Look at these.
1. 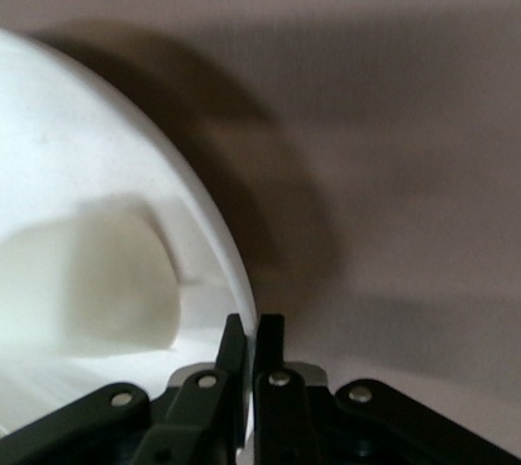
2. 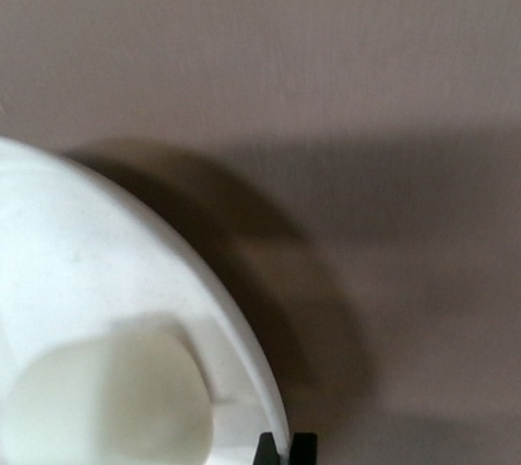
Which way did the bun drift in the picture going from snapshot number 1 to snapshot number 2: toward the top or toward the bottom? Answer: Toward the bottom.
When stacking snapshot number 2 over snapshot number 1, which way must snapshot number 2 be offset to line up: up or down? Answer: Up.
